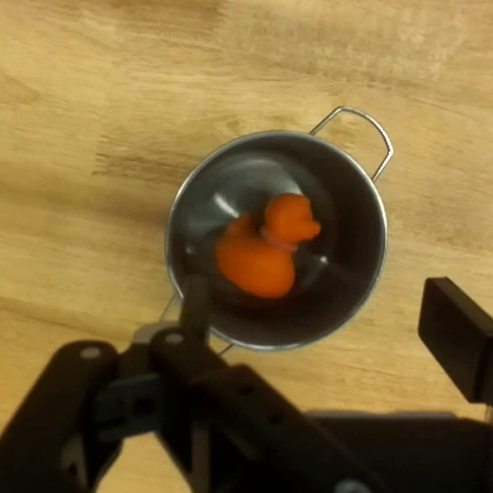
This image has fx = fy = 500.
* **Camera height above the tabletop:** 10.9 in
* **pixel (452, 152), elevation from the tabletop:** 0.0 in
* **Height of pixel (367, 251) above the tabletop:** 1.8 in
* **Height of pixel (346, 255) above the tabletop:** 1.2 in
